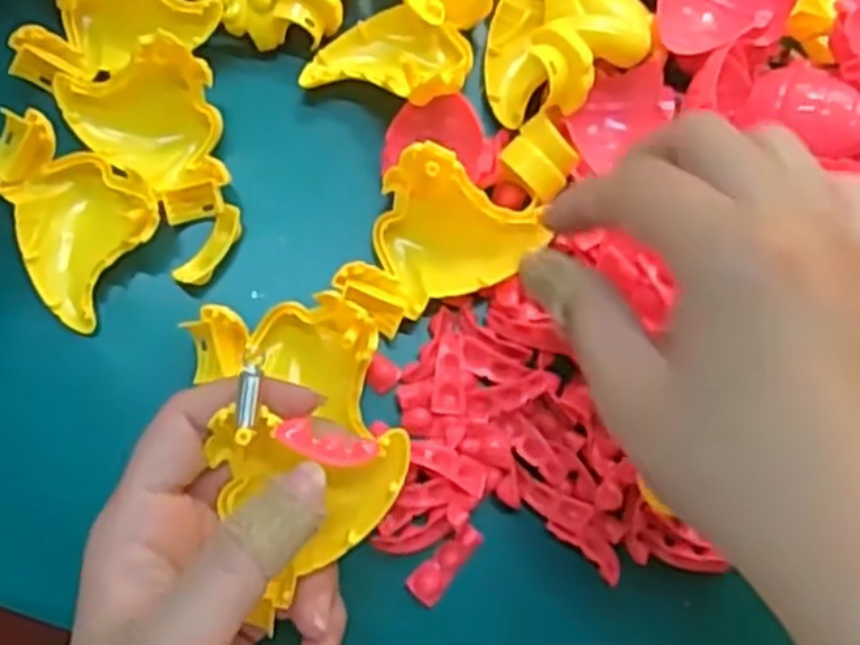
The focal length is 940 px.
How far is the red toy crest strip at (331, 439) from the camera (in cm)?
27.2
